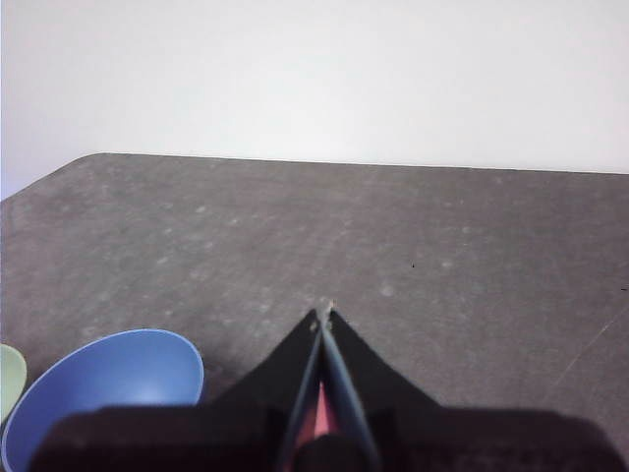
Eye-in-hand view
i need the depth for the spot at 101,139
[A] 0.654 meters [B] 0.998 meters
[B] 0.998 meters
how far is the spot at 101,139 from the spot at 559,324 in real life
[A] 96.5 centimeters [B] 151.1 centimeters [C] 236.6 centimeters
[A] 96.5 centimeters
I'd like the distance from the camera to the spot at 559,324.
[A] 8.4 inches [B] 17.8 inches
[B] 17.8 inches
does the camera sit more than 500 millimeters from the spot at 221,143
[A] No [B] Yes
[B] Yes
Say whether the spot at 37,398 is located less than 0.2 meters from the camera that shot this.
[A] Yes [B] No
[B] No
